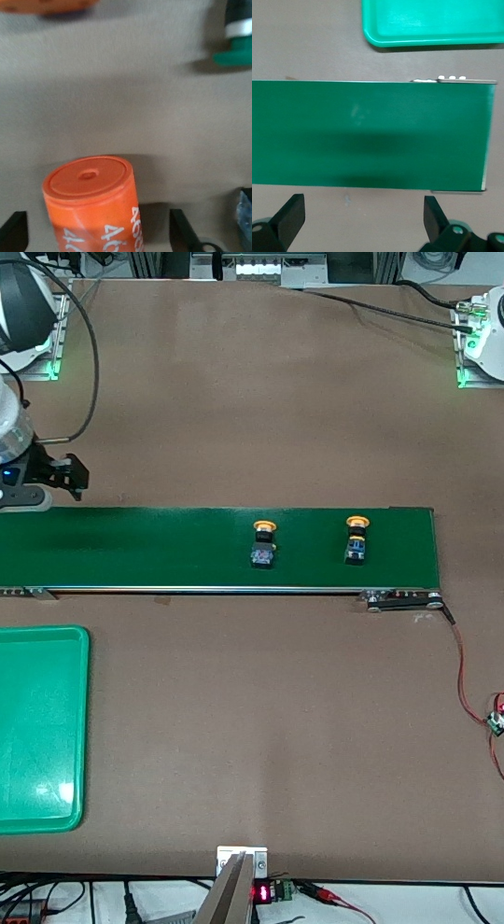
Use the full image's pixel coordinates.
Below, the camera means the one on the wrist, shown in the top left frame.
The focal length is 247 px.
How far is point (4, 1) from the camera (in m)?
0.091
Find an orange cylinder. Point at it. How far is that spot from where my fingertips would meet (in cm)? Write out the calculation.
Where the fingertips would meet: at (99, 216), depth ≈ 16.4 cm
Orange cylinder: at (97, 219), depth ≈ 10.6 cm
Forward = object depth − fingertip depth = 10.6 − 16.4 = -5.8 cm
Right of the fingertips ≈ 0.3 cm
Down from the fingertips ≈ -2.1 cm
Distance = √(forward² + right² + down²) = √((-5.8)² + 0.3² + (-2.1)²) = 6.2 cm
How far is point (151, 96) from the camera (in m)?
0.132
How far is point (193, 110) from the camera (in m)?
0.133
